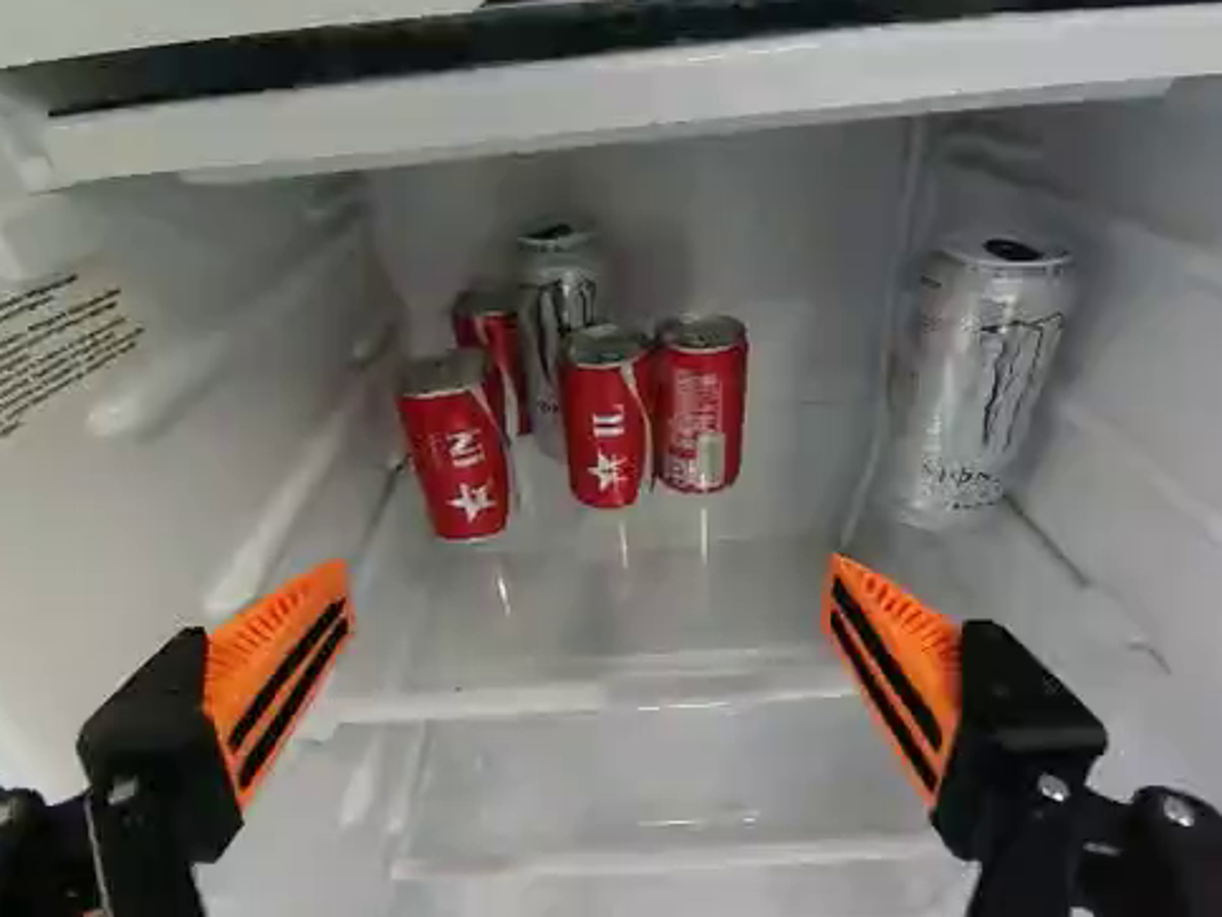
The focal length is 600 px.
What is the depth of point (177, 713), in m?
0.115
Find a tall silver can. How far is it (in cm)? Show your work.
Location: (975, 347)
Edges: (917, 523), (1013, 233)
Size in the image = √((1013 - 917)² + (523 - 233)²) = 305 px
Real size ≈ 15.6 cm
Distance from the camera = focal length × real size / size in the image = 600 × 15.6 / 305 = 30.7 cm
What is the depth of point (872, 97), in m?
0.153
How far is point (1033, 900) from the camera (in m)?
0.086
